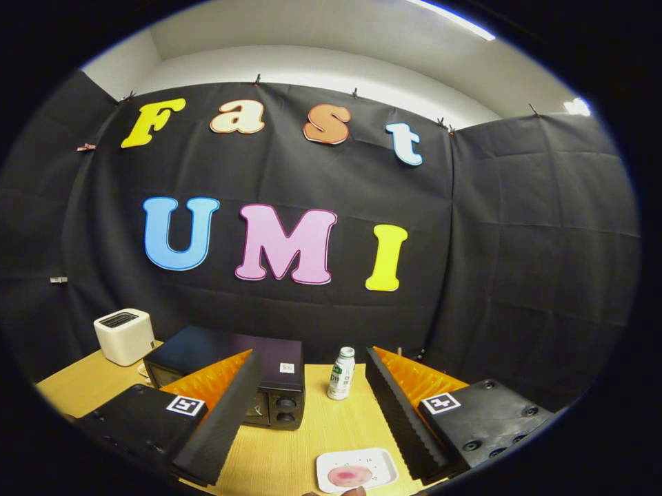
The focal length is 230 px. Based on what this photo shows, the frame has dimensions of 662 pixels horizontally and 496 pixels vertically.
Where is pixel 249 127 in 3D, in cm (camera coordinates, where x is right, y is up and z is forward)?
(-33.0, 58.8, 78.2)

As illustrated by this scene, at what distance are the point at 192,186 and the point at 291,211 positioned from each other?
1.366 feet

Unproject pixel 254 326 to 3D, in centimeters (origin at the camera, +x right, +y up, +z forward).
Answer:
(-29.2, -34.9, 78.9)

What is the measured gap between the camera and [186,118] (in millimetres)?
699

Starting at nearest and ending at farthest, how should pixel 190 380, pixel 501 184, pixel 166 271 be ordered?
pixel 190 380 < pixel 166 271 < pixel 501 184

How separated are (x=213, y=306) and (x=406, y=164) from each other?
1.093 metres

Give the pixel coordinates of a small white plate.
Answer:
(383, 459)

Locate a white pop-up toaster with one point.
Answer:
[124,335]

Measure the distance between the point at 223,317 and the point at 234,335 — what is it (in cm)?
29.4

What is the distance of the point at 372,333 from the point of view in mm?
918

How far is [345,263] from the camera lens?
0.882 metres

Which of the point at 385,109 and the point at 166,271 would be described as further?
the point at 385,109

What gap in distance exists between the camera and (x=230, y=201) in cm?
76.9

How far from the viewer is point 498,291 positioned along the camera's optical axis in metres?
0.787

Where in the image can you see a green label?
(340, 374)

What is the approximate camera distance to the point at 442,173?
3.373 feet

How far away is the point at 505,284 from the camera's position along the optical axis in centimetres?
75.8

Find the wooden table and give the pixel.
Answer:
[291, 459]

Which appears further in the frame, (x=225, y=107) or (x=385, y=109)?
(x=385, y=109)

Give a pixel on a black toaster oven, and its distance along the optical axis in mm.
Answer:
(266, 354), 438 mm

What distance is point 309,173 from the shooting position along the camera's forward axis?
0.844m

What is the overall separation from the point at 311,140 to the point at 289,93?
0.345 meters
